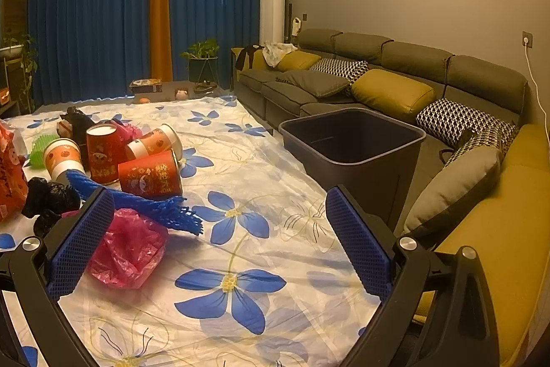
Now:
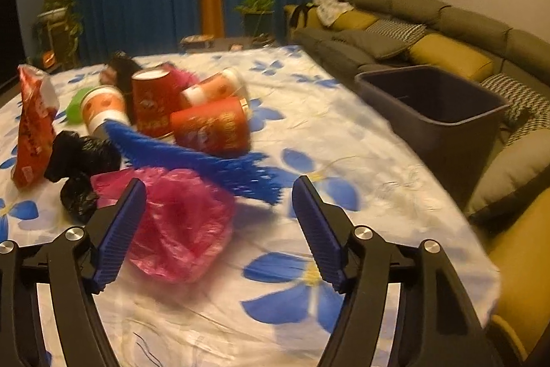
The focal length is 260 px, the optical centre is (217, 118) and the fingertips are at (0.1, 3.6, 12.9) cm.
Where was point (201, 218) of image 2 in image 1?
[141, 243]
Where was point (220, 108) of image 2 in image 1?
[157, 160]
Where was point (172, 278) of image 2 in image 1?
[122, 285]
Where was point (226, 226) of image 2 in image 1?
[159, 249]
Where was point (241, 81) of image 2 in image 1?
[175, 136]
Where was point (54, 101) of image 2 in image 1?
[23, 151]
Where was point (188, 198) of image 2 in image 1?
[131, 229]
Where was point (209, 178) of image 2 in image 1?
[146, 215]
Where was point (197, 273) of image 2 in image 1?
[140, 281]
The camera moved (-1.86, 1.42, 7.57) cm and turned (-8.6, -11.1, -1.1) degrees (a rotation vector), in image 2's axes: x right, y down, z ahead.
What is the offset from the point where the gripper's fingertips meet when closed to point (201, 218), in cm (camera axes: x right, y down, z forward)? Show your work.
Same point in image 1: (141, 243)
Lens distortion: too large to triangulate
Depth by eye ≈ 17.6 cm
Right of the camera ≈ -1.1 cm
Down from the camera ≈ 7.1 cm
From the fingertips = (right, down, depth) - fingertips = (-1.1, 7.1, 17.6) - (0.1, 3.6, 12.9) = (-1.2, 3.5, 4.7) cm
Would the fingertips close on that exact spot? no
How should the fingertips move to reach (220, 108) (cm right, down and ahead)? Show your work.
Same point in image 1: (157, 160)
Lens distortion: too large to triangulate
Depth by eye ≈ 29.6 cm
Right of the camera = (x - centre x) * depth / focal length = (220 - 217) * 29.6 / 260 = 0.3 cm
Down from the camera = (y - centre y) * depth / focal length = (108 - 118) * 29.6 / 260 = -1.1 cm
From the fingertips = (right, down, depth) - fingertips = (0.3, -1.1, 29.6) - (0.1, 3.6, 12.9) = (0.2, -4.7, 16.7) cm
Would the fingertips close on that exact spot? no
